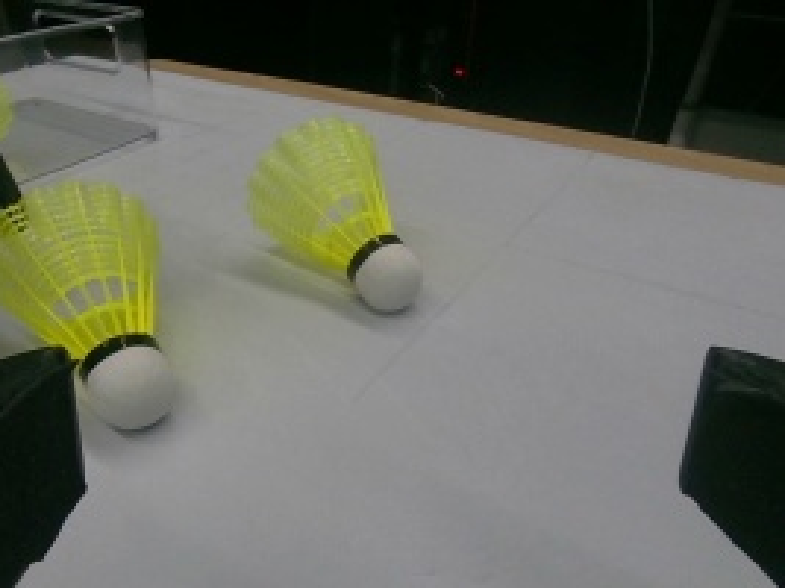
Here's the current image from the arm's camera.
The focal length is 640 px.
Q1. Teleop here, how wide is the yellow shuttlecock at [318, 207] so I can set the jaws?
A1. 1.8 in

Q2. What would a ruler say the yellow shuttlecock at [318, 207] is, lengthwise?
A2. 2.7 in

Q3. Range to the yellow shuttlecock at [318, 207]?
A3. 10.1 in

